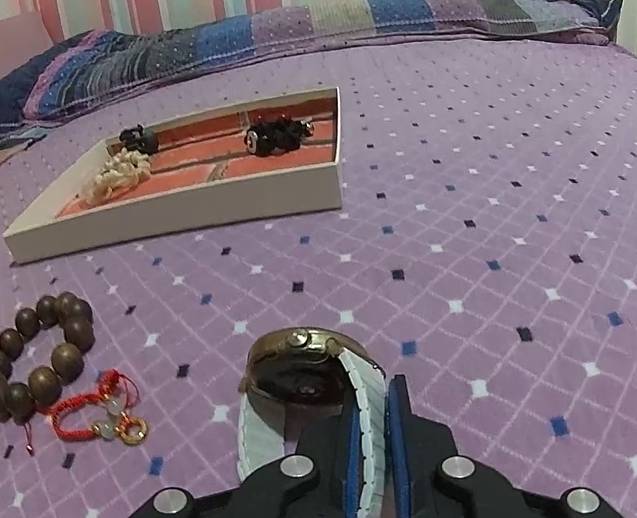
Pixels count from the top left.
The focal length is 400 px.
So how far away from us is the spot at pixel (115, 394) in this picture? About 174 millimeters.
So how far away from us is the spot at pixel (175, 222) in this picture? About 293 millimeters.
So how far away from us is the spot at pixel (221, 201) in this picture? About 284 millimeters.
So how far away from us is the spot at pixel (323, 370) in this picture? About 126 millimeters.
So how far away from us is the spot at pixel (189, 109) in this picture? About 660 millimeters.
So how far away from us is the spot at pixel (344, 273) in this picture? About 221 millimeters.
